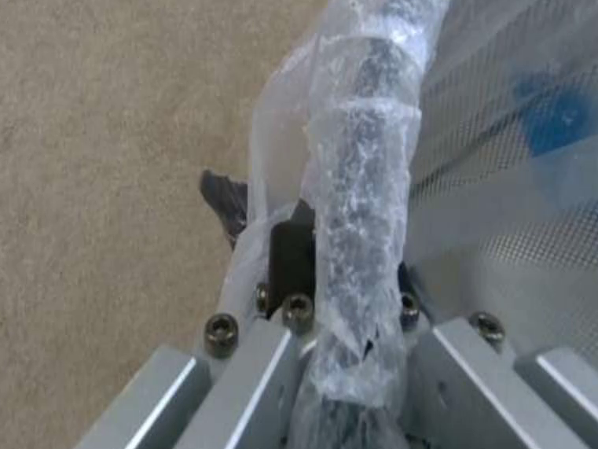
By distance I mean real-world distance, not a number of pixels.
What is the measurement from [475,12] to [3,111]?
417mm

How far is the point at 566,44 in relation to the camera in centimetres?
17.8

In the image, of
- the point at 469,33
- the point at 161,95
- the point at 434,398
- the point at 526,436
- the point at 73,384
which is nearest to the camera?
the point at 526,436

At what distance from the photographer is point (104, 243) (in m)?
0.346

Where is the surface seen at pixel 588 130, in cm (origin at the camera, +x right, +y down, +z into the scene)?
(14.7, -3.6, 19.5)

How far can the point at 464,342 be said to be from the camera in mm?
84

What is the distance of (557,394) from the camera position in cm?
7.6

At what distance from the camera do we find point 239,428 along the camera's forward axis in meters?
0.067

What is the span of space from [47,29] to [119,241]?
20.9 centimetres

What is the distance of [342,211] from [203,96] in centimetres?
36.0

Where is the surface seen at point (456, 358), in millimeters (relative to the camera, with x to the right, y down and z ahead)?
(33, 21, 80)

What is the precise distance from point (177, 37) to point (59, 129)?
147 mm

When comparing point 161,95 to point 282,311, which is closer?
point 282,311

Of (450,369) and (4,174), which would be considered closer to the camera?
(450,369)

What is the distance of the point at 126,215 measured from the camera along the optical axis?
14.14 inches

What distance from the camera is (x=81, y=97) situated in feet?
1.273

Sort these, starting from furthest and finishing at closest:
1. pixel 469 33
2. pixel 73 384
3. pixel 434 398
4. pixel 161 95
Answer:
pixel 161 95 → pixel 73 384 → pixel 469 33 → pixel 434 398

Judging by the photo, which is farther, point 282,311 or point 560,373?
point 282,311

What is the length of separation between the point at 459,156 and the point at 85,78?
37.3 cm

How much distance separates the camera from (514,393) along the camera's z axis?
2.84 inches

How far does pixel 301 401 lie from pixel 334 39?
7.2 cm

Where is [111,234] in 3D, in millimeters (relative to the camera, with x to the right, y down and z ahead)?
(-173, 7, 350)

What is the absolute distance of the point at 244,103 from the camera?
1.395ft
